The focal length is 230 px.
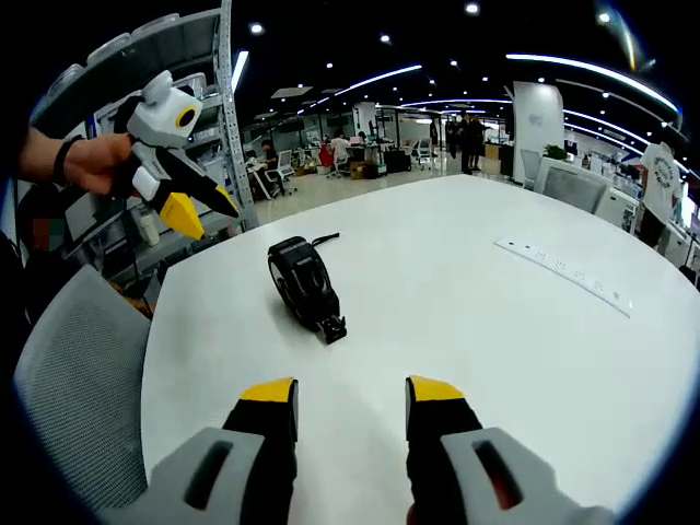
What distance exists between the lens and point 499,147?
3.948 meters

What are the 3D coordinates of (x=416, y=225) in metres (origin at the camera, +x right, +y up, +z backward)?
(0.128, 0.089, -0.454)

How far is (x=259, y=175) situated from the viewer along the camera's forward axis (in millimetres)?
3805

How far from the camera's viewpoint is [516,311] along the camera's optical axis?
0.223m

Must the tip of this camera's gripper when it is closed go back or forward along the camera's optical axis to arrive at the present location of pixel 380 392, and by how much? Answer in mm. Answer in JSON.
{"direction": "forward", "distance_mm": 50}

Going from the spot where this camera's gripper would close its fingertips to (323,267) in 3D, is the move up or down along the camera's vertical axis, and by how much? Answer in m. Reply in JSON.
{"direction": "up", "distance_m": 0.064}

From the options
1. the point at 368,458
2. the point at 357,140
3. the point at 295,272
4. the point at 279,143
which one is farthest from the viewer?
the point at 279,143

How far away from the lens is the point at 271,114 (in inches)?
189.12

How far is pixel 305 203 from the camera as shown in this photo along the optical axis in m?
3.320

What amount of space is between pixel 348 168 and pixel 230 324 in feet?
16.403

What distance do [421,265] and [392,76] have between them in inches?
234.73

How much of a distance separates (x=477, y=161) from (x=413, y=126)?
1.889 m

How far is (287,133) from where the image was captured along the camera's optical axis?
518.6cm

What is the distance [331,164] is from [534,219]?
16.725ft

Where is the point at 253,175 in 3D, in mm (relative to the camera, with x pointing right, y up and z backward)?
(-1852, 1743, -3746)

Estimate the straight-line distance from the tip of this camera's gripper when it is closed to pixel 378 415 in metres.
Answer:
0.064

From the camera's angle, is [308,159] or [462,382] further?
[308,159]

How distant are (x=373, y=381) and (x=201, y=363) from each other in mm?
194

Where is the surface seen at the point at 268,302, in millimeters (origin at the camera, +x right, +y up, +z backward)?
(-115, -44, -296)

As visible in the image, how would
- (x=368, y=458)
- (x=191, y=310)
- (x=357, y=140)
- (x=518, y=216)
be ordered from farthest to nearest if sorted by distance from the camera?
(x=357, y=140)
(x=518, y=216)
(x=191, y=310)
(x=368, y=458)

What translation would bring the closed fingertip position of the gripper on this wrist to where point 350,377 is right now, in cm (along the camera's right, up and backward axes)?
(-0.6, -3.5, -6.5)

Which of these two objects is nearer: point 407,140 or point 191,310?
point 191,310

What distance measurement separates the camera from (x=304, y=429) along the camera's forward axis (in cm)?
15.0

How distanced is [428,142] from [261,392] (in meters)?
5.942

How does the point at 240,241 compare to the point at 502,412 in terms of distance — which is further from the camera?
the point at 240,241

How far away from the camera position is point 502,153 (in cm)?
395.0

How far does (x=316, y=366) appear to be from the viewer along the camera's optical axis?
0.671ft
